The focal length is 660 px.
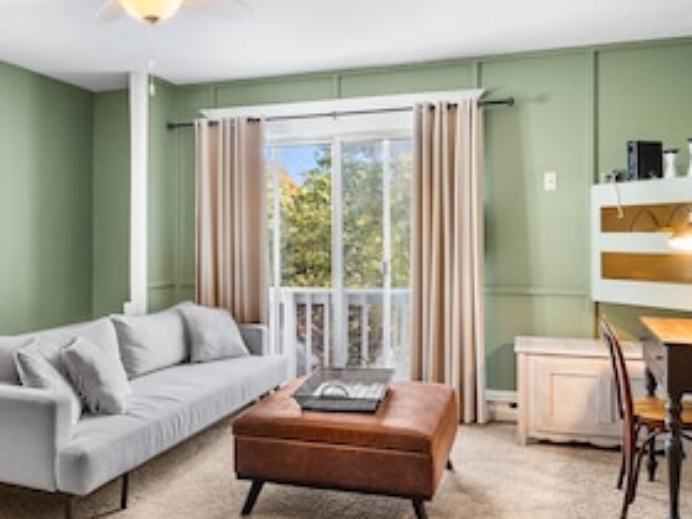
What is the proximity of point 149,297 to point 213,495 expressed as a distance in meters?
2.29

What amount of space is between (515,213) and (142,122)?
2.73m

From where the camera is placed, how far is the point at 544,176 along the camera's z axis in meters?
4.56

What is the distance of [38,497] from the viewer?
3.13m

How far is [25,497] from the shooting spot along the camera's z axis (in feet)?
10.4

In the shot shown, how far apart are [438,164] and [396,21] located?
44.7 inches

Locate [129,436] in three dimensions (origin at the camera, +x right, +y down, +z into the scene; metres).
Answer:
(-1.00, 0.81, 3.03)

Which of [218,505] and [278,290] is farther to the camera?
[278,290]

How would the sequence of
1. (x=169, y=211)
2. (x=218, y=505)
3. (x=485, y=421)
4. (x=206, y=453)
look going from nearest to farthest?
(x=218, y=505) → (x=206, y=453) → (x=485, y=421) → (x=169, y=211)

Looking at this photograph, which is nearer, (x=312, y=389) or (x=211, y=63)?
(x=312, y=389)

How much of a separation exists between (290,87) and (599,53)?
2201mm

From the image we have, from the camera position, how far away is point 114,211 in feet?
17.8

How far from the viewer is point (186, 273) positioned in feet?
17.9

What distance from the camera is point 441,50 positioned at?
14.6 ft

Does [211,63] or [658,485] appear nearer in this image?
[658,485]

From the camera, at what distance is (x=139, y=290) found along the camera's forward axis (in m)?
4.82

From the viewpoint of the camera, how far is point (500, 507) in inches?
123

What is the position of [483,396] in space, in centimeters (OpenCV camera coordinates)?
(91, 92, 455)

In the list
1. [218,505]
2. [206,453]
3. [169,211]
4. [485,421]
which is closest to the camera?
[218,505]

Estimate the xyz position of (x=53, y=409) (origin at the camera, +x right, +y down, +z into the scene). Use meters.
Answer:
(-1.25, 0.63, 2.78)

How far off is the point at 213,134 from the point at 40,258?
1.60 metres

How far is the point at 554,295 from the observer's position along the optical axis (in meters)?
4.58

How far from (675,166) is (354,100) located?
85.6 inches
